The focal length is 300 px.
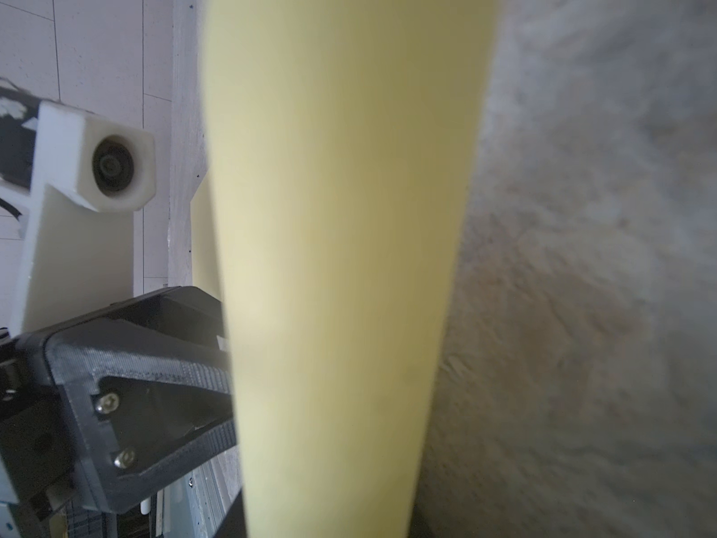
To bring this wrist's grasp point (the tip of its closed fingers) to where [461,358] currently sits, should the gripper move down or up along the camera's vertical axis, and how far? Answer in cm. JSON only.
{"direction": "up", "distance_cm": 3.6}

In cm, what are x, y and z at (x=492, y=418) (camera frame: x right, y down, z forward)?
(2.8, 3.0, 6.6)

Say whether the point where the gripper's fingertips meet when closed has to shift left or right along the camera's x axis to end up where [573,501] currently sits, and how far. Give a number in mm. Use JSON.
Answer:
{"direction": "right", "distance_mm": 48}

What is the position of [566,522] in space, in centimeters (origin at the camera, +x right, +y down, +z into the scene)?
(3.6, 4.2, 5.6)

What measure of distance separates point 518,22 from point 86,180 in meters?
0.131

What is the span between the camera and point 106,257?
124mm

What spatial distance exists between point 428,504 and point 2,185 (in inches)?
7.06

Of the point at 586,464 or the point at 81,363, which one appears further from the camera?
the point at 81,363

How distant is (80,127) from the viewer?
92 mm

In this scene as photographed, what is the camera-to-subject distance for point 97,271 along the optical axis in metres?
0.122

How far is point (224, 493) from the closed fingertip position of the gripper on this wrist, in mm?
206

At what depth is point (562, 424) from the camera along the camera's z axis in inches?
2.25

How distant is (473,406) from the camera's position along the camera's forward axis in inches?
2.74

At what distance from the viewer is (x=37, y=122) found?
0.095 meters

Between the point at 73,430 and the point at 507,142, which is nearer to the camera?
the point at 507,142

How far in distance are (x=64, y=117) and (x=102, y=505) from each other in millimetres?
133

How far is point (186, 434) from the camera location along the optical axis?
11.4 centimetres

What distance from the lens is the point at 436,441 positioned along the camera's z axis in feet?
0.253

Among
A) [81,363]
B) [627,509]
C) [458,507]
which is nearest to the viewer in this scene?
[627,509]

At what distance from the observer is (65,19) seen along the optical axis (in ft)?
1.547

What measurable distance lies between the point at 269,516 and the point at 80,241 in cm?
12.6

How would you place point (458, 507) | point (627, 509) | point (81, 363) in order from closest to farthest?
1. point (627, 509)
2. point (458, 507)
3. point (81, 363)

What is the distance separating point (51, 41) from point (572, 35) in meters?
0.759

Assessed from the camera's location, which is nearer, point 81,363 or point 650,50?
point 650,50

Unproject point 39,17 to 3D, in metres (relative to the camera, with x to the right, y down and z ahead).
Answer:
(-0.524, -0.386, 0.453)

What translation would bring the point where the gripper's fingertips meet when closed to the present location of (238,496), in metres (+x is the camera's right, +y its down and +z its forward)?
(-0.017, -0.006, -0.028)

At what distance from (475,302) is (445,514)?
0.162 feet
